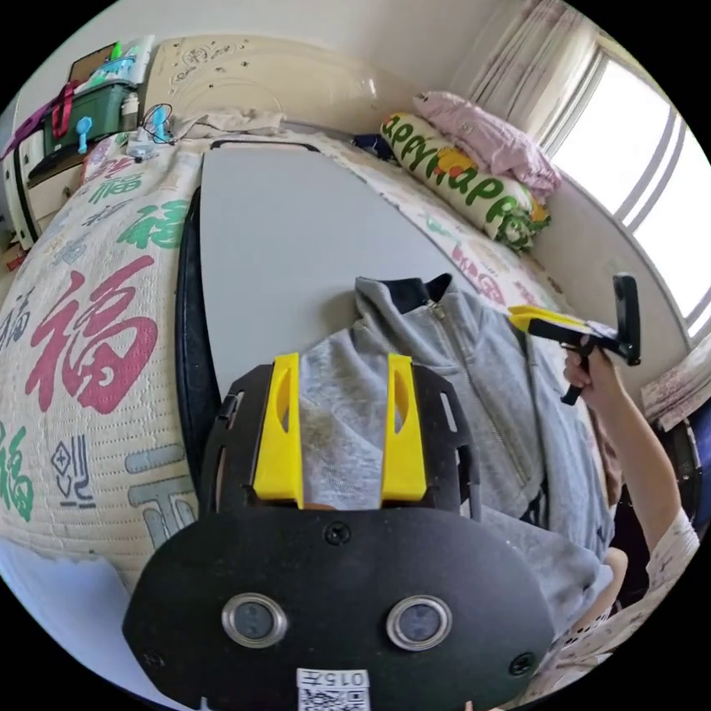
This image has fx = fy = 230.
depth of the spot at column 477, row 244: I'd say 0.743 metres.
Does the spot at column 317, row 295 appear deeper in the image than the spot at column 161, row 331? yes
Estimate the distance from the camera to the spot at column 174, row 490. Looks like 0.136 metres.
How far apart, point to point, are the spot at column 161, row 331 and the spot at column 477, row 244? Straight line: 0.946 metres.
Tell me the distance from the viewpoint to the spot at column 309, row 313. Its depth is about 0.259 metres.
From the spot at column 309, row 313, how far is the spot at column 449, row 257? Around 0.439 metres, point to point.
